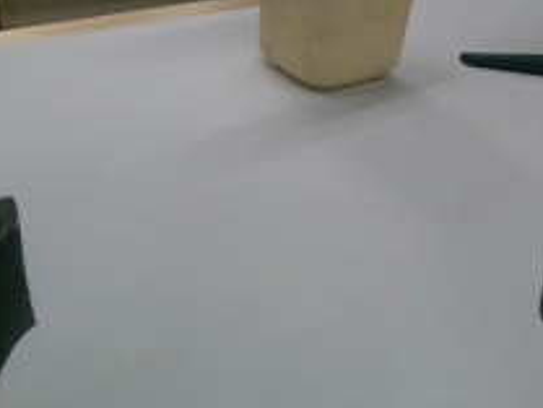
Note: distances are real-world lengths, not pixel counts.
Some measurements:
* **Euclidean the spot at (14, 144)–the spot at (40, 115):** 35 mm
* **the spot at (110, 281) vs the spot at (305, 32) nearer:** the spot at (110, 281)
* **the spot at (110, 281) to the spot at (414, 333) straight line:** 115 mm
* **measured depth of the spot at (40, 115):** 321 mm
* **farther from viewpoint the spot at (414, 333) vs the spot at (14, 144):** the spot at (14, 144)
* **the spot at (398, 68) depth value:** 420 mm
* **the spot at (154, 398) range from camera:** 177 mm
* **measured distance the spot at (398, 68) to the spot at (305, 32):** 99 mm
